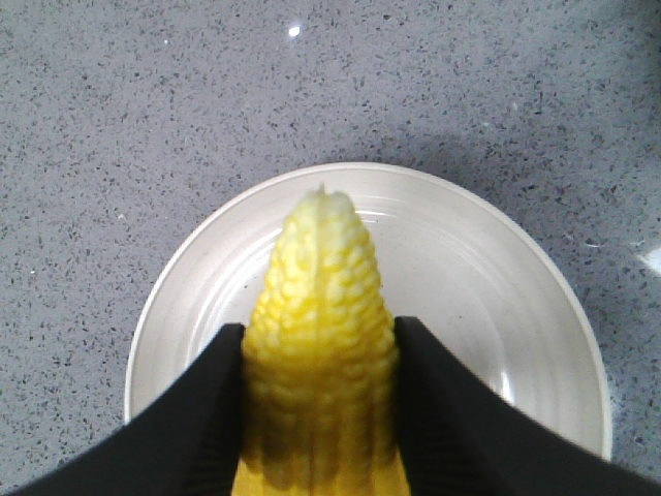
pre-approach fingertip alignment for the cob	right: 0.0 cm, then up: 1.6 cm
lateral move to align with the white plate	right: 6.4 cm
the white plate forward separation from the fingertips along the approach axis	9.4 cm
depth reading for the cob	9.6 cm
